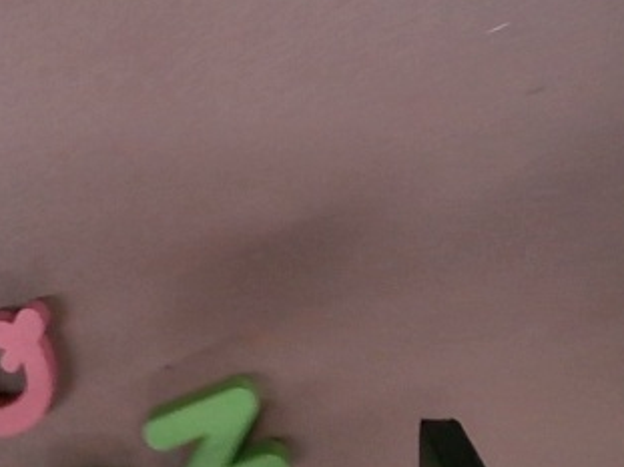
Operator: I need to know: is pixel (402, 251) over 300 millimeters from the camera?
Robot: no
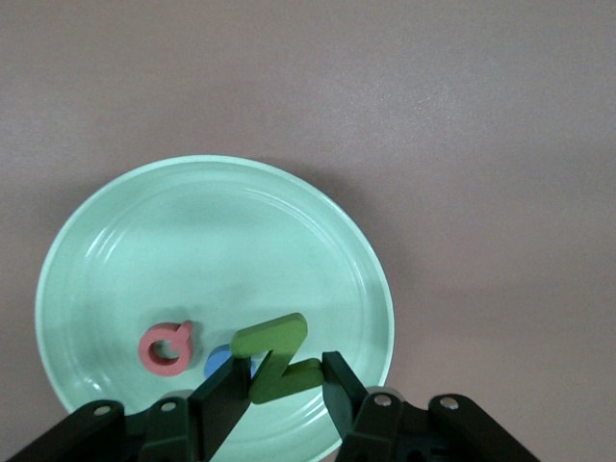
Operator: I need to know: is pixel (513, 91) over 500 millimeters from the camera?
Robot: no
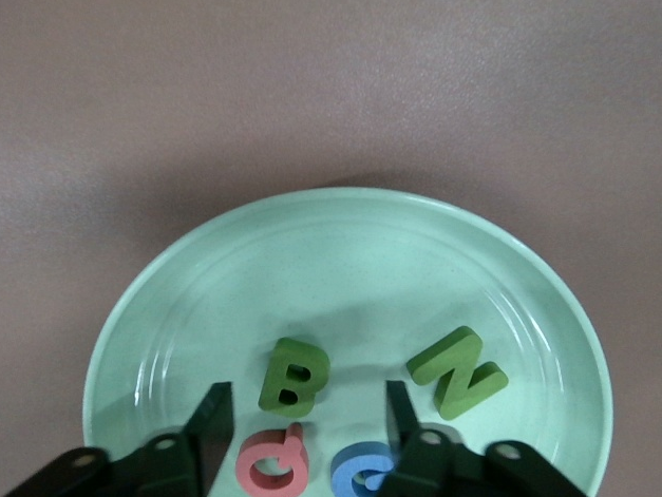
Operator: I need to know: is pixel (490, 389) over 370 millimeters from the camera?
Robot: no
